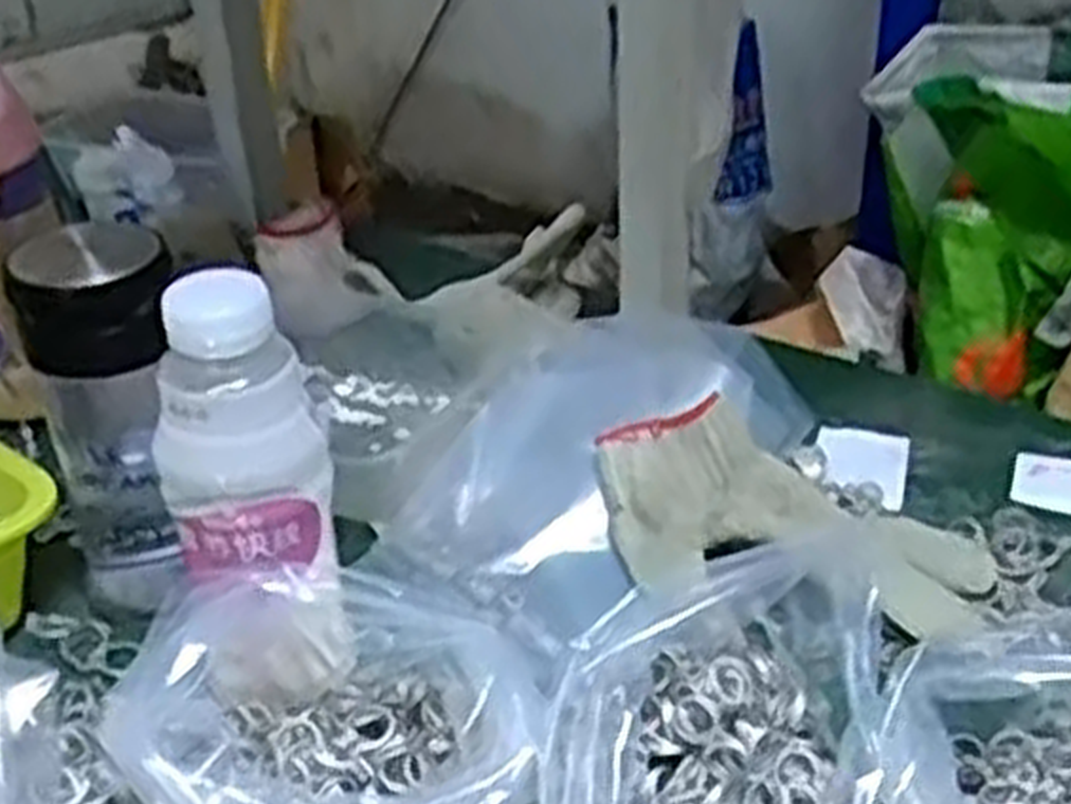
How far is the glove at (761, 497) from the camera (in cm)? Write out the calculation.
Edge pixels: (601, 479), (989, 554)
Actual size ≈ 19.2 cm
Size in the image = √((989 − 601)² + (554 − 479)²) = 395 px
Focal length ≈ 1430 px
Distance = focal length × actual size ÷ size in the image = 1430 × 19.2 ÷ 395 = 69.5 cm
